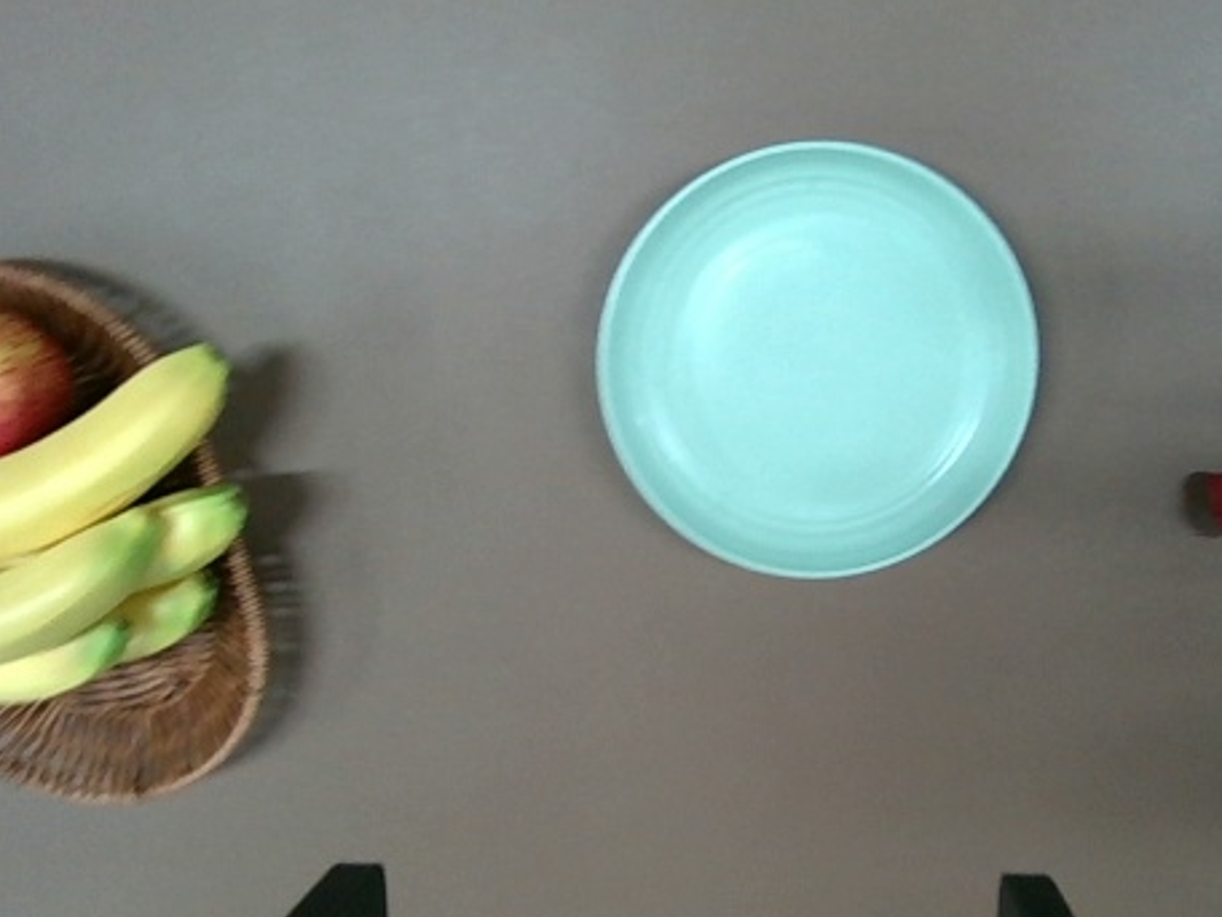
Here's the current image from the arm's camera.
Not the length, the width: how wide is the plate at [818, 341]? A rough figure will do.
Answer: approx. 20 centimetres
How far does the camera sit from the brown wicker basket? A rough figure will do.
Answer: approx. 55 centimetres
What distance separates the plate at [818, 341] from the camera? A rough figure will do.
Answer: approx. 49 centimetres
